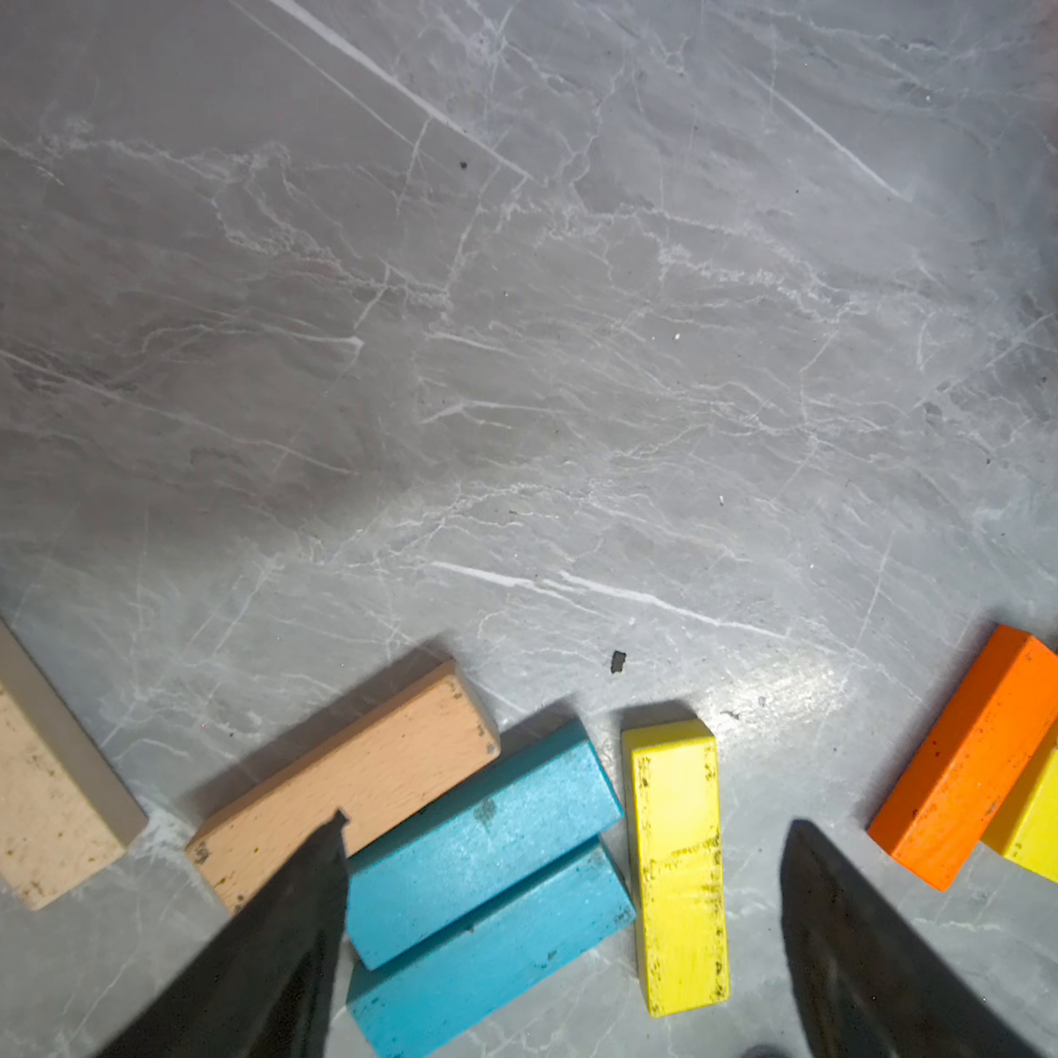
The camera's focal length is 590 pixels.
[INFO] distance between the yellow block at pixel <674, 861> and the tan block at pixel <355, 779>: 0.106 m
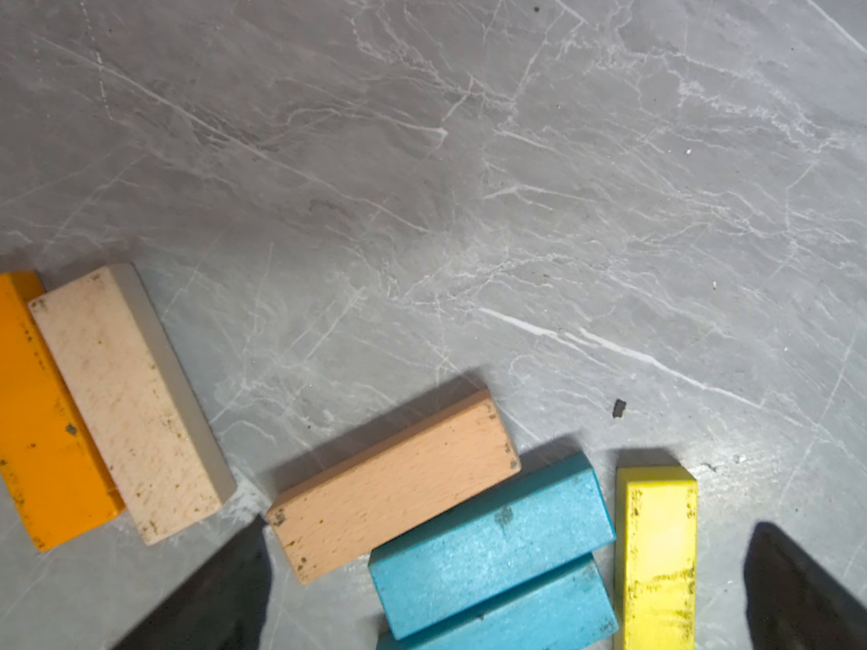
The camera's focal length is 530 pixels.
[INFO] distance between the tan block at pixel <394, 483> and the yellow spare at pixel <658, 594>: 0.111 m
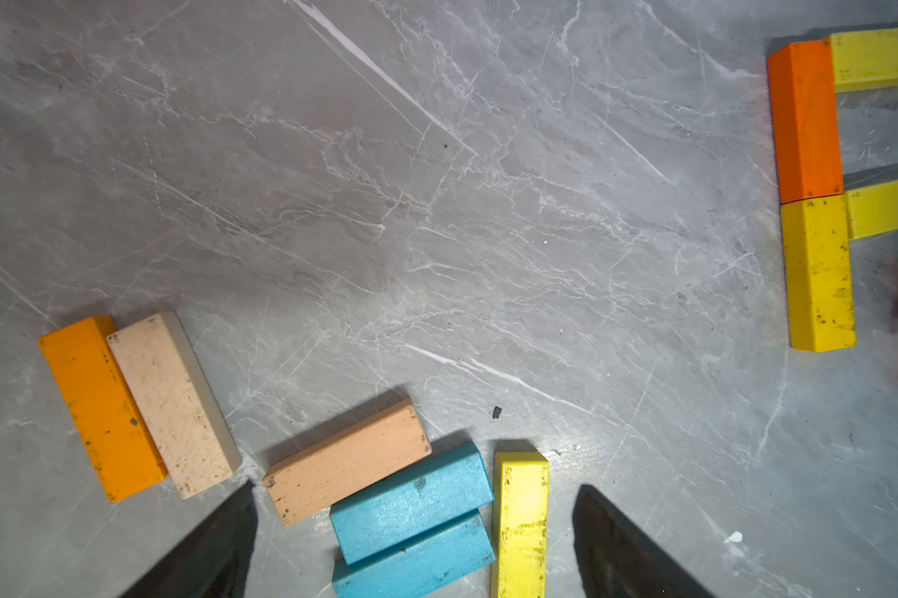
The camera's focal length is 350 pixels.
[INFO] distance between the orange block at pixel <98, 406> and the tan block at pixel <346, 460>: 0.127 m
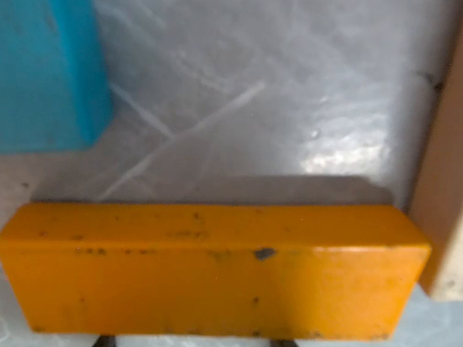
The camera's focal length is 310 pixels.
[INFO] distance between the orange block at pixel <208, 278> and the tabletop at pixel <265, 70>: 0.041 m
